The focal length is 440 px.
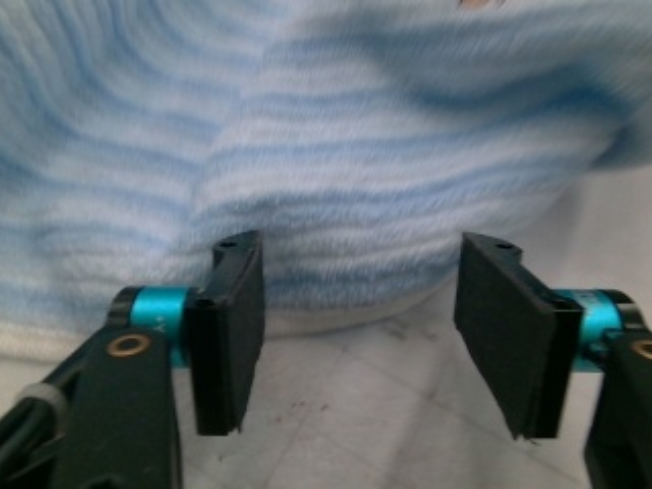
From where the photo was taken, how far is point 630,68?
0.100 m

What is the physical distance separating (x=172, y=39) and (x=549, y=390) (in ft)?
0.588

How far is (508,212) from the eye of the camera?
0.122m

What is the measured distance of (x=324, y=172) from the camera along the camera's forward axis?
117mm

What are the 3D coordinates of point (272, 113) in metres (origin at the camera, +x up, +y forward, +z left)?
(0.042, 0.140, 0.017)

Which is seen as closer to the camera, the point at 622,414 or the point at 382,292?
the point at 622,414

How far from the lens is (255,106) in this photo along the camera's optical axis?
143mm

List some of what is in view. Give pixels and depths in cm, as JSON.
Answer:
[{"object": "towel", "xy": [294, 131], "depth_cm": 13.4}]

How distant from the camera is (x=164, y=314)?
0.076 m

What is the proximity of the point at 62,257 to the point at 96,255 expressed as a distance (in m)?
0.011

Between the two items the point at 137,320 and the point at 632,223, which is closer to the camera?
the point at 137,320

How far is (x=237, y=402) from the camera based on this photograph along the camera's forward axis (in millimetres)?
76

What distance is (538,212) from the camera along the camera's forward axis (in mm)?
129

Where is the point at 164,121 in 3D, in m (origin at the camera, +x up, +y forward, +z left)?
(0.047, 0.166, 0.062)

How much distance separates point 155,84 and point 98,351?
0.138m

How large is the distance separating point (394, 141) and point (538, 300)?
76 mm

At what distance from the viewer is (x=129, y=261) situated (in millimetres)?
117

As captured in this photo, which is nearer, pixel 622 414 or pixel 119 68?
pixel 622 414
